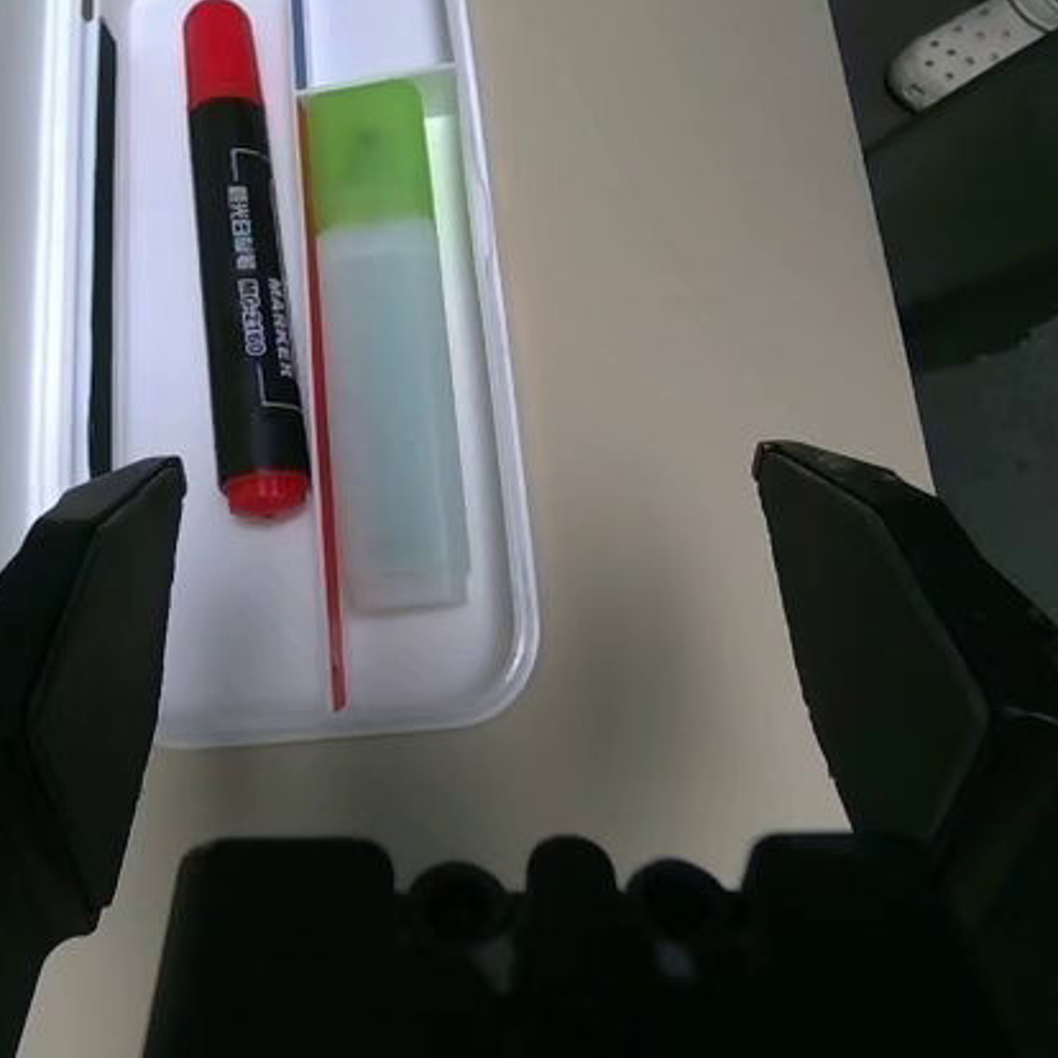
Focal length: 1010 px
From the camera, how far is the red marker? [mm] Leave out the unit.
205
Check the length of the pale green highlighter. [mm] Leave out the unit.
112
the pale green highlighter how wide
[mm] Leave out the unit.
26
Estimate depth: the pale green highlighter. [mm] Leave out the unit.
203
